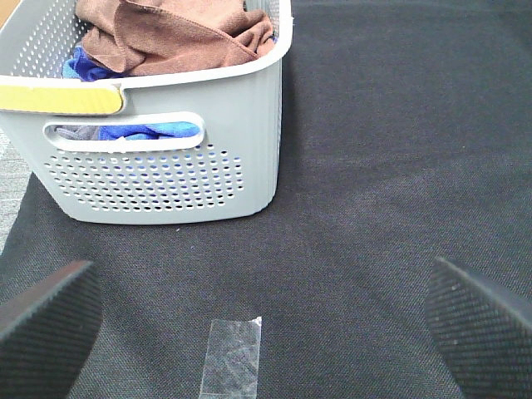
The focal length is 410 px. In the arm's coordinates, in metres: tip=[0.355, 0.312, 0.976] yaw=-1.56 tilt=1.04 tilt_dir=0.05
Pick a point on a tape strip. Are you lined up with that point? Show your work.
Tape strip: at (233, 358)
Spot straight below the gripper: below the picture
Error right in the picture ≈ -0.033 m
Error up in the picture ≈ 0.047 m
Picture right, in the arm's axes = (cos(yaw), sin(yaw)) = (cos(-1.56), sin(-1.56)) = (0.011, -1.000)
Picture up, in the arm's axes = (-sin(yaw), cos(yaw)) = (1.000, 0.011)
Move = error right · picture right + error up · picture up = -0.033 · (0.011, -1.000) + 0.047 · (1.000, 0.011) = (0.047, 0.034) m
Goal = tip + move = (0.355, 0.312) + (0.047, 0.034) = (0.402, 0.346) m
Length of the move = √(0.047² + 0.034²) = 0.058 m
Lined up (within 0.02 m)? 0.058 ≥ 0.02, so no
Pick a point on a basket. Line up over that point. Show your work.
Basket: at (167, 178)
Spot straight below the gripper: below the picture
Error right in the picture ≈ -0.092 m
Error up in the picture ≈ 0.178 m
Picture right, in the arm's axes = (cos(yaw), sin(yaw)) = (cos(-1.56), sin(-1.56)) = (0.011, -1.000)
Picture up, in the arm's axes = (-sin(yaw), cos(yaw)) = (1.000, 0.011)
Move = error right · picture right + error up · picture up = -0.092 · (0.011, -1.000) + 0.178 · (1.000, 0.011) = (0.177, 0.094) m
Goal = tip + move = (0.355, 0.312) + (0.177, 0.094) = (0.532, 0.406) m
Length of the move = √(0.177² + 0.094²) = 0.200 m
Lined up before moving (within 0.02 m)? 0.200 ≥ 0.02, so no
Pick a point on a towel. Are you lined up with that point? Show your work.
Towel: at (167, 34)
Spot straight below the gripper: below the picture
Error right in the picture ≈ -0.115 m
Error up in the picture ≈ 0.367 m
Picture right, in the arm's axes = (cos(yaw), sin(yaw)) = (cos(-1.56), sin(-1.56)) = (0.011, -1.000)
Picture up, in the arm's axes = (-sin(yaw), cos(yaw)) = (1.000, 0.011)
Move = error right · picture right + error up · picture up = -0.115 · (0.011, -1.000) + 0.367 · (1.000, 0.011) = (0.366, 0.119) m
Goal = tip + move = (0.355, 0.312) + (0.366, 0.119) = (0.721, 0.431) m
Length of the move = √(0.366² + 0.119²) = 0.385 m
Lined up (within 0.02 m)? 0.385 ≥ 0.02, so no
